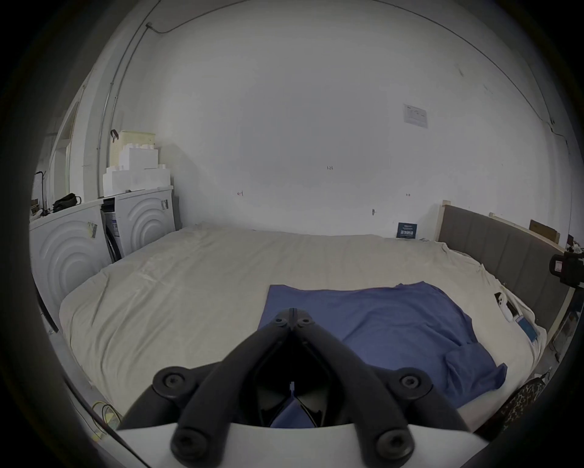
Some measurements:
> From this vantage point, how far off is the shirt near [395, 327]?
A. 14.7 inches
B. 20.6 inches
A. 14.7 inches
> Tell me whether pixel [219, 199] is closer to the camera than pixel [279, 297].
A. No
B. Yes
A. No
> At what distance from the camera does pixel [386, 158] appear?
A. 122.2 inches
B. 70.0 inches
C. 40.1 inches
C. 40.1 inches
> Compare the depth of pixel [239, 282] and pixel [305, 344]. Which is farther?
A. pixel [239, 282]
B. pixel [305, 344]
A. pixel [239, 282]
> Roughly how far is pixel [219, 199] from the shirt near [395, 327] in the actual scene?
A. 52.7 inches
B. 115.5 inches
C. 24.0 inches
A. 52.7 inches
